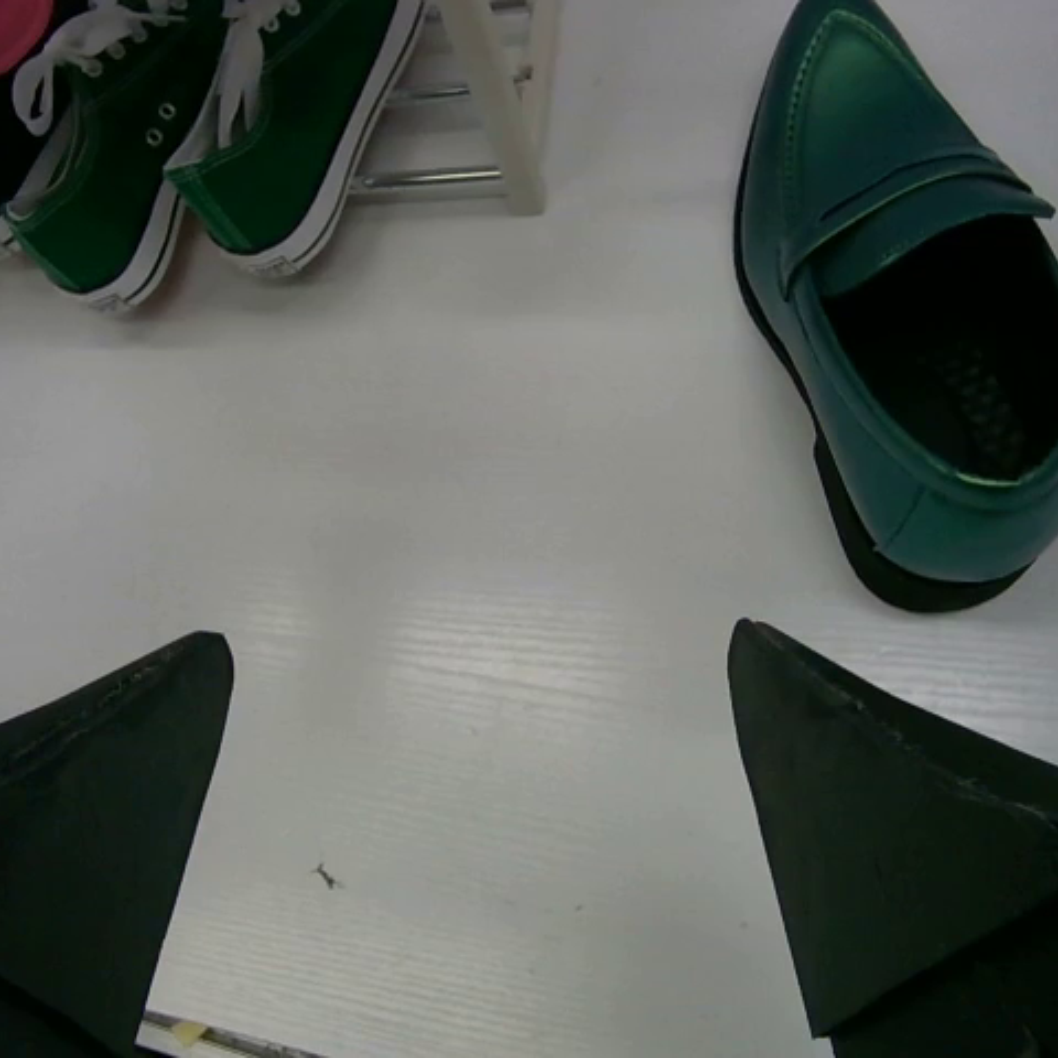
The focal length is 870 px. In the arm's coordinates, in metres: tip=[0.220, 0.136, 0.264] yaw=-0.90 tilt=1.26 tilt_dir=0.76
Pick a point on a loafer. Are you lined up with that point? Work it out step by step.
Loafer: pixel (926, 391)
Going straight down, the gripper lands at: (647, 780)
Offset right in the image ≈ 0.128 m
Offset up in the image ≈ 0.147 m
Image right, in the arm's axes = (cos(yaw), sin(yaw)) = (cos(-0.90), sin(-0.90)) = (0.622, -0.783)
Image up, in the arm's axes = (-sin(yaw), cos(yaw)) = (0.783, 0.622)
Move = offset right · image right + offset up · image up = 0.128 · (0.622, -0.783) + 0.147 · (0.783, 0.622) = (0.195, -0.009) m
Goal = tip + move = (0.220, 0.136) + (0.195, -0.009) = (0.415, 0.127) m
Length of the move = √(0.195² + (-0.009)²) = 0.195 m
Lined up (within 0.02 m)? 0.195 ≥ 0.02, so no
